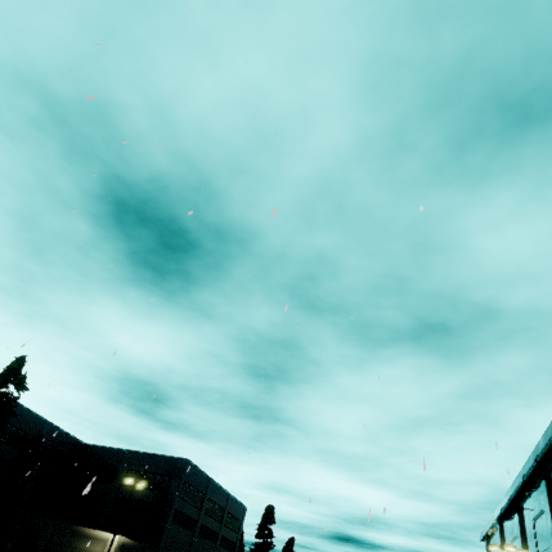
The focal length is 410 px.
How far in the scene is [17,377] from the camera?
31.5 metres

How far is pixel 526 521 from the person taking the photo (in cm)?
3395

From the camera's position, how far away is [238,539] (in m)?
63.6

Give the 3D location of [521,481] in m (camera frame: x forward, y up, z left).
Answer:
(29.22, -15.34, -18.00)

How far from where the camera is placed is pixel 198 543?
5221 cm

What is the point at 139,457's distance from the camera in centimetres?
5172

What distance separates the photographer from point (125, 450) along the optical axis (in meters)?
52.8

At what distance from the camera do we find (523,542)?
33581 millimetres

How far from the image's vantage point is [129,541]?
129 ft

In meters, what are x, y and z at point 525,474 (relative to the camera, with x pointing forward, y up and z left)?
(28.74, -14.51, -17.96)

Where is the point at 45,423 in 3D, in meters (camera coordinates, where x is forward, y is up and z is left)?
(49.15, -18.53, 28.33)

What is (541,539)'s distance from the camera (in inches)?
1199
